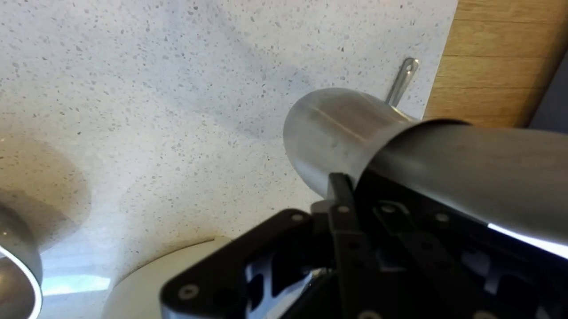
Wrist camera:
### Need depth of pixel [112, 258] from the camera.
~16.7 in

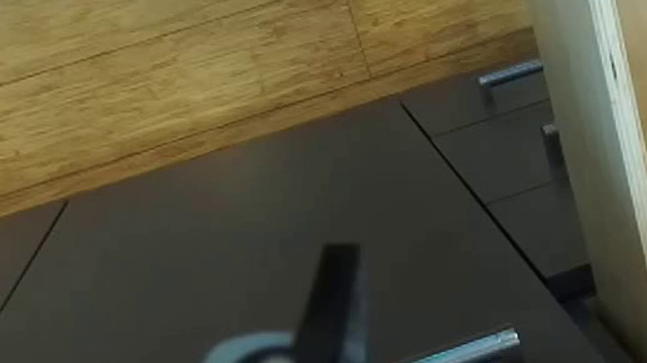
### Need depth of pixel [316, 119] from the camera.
~48.5 in

